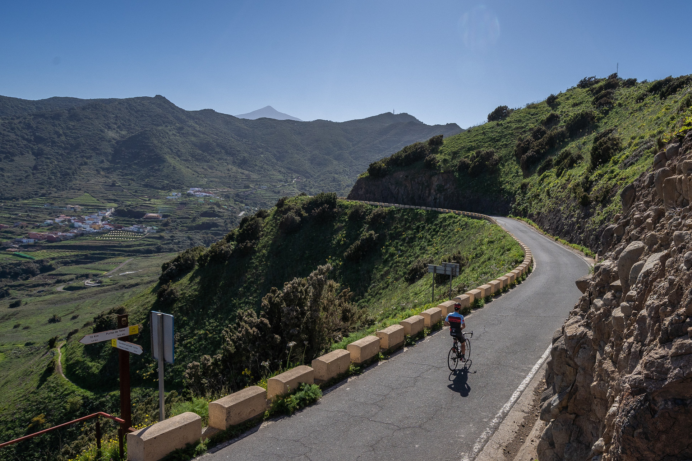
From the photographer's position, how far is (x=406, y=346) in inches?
407

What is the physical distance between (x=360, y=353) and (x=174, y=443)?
4.36 metres

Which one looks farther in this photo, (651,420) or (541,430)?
(541,430)

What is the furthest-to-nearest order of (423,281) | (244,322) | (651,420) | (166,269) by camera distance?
(166,269), (423,281), (244,322), (651,420)

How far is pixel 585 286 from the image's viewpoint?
19.2 feet

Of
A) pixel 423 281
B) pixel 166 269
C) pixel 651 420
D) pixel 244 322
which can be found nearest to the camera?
pixel 651 420

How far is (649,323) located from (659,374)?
59 centimetres

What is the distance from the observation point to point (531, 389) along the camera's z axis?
25.7 feet

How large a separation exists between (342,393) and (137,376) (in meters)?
23.8

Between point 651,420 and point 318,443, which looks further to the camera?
point 318,443

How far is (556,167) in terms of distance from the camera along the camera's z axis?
38189 mm

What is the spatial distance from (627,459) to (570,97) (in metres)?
68.1

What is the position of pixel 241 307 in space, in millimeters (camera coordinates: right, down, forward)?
(-9027, 6619, 33811)

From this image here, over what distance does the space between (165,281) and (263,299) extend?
111ft

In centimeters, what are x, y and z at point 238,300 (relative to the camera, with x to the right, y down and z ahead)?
(-958, 623, 3493)

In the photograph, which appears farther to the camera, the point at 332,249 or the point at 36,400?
the point at 332,249

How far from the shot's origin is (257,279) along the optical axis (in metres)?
37.4

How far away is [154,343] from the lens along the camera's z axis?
5.90m

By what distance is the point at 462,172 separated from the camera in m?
47.5

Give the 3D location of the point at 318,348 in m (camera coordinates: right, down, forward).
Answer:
(-0.76, 3.25, 10.78)

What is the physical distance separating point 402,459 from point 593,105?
5651 cm

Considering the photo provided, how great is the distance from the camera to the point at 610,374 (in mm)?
3940

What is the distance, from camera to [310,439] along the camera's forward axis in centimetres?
607
